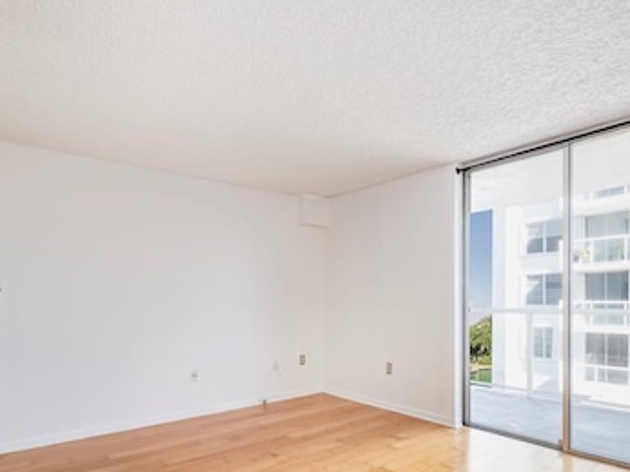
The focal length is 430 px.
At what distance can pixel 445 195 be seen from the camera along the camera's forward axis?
3.97 m

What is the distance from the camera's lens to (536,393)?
442cm

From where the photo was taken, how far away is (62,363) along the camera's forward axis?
3534 millimetres

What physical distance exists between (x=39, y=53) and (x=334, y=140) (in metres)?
1.86

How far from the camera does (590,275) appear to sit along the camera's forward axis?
322 centimetres

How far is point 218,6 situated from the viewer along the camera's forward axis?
1.95m

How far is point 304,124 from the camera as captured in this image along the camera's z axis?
3143mm

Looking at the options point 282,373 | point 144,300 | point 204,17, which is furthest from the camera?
point 282,373

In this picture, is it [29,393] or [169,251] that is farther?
[169,251]

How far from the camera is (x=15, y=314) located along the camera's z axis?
341cm

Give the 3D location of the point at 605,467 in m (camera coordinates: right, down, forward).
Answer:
(1.96, 1.56, 2.57)

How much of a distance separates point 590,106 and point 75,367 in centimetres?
423

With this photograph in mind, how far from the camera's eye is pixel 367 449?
9.96 feet

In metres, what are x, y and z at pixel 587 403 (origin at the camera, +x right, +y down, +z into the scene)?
(2.77, 1.71, 3.97)

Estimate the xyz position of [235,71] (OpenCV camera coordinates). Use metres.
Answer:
(-0.40, -0.84, 2.47)

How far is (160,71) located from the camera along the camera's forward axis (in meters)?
2.50

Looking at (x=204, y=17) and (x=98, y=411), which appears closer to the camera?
(x=204, y=17)

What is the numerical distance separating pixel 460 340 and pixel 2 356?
3.65 meters

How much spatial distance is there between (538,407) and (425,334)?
145 cm

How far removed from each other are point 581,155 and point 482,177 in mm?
877

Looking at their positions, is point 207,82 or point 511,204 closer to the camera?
point 207,82

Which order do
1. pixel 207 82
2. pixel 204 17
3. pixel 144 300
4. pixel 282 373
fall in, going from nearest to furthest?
pixel 204 17 → pixel 207 82 → pixel 144 300 → pixel 282 373

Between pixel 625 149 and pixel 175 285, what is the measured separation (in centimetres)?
402
